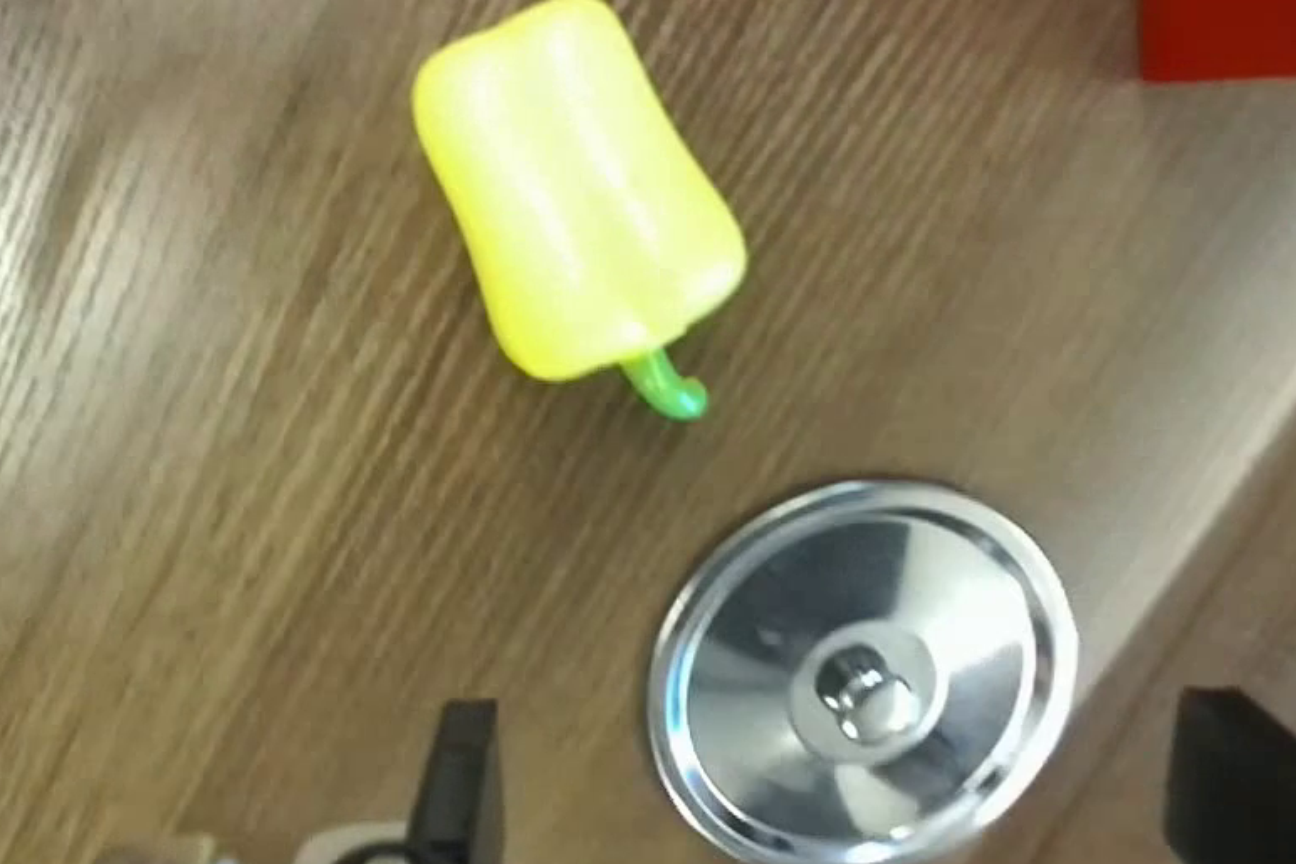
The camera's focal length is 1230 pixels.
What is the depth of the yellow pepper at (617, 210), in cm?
22.5
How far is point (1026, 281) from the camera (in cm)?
26.9
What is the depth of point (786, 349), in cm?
26.8
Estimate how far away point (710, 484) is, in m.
0.276
